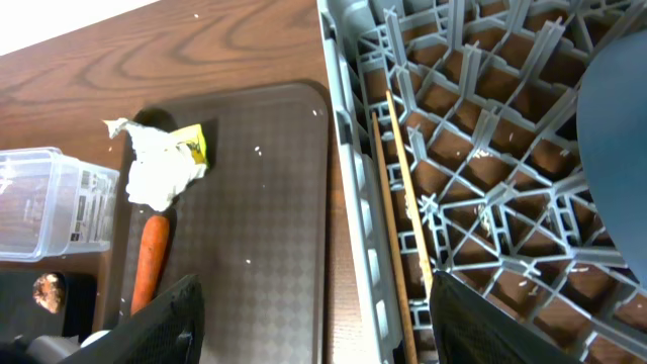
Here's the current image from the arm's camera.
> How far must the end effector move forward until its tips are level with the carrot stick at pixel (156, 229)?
26 cm in the pointing direction.
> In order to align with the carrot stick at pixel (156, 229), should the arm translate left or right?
The carrot stick at pixel (156, 229)? left.
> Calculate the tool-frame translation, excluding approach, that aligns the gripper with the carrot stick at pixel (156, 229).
Shift 20 cm left and 15 cm down.
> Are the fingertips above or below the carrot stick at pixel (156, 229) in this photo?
In the photo, the fingertips are below the carrot stick at pixel (156, 229).
